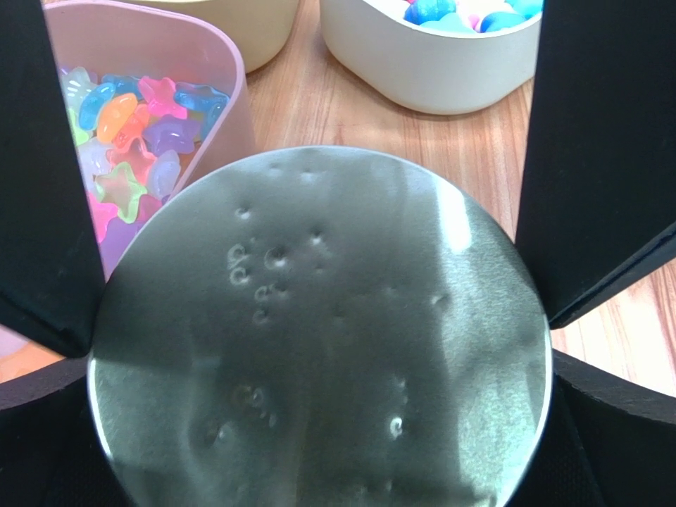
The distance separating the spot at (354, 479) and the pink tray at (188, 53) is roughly 16.8 centimeters.
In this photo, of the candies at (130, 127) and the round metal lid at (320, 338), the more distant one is the candies.
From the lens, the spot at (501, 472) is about 6.6 centimeters away.
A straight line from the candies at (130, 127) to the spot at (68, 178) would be 11.5 centimeters long.
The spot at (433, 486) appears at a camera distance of 6.5 centimeters.
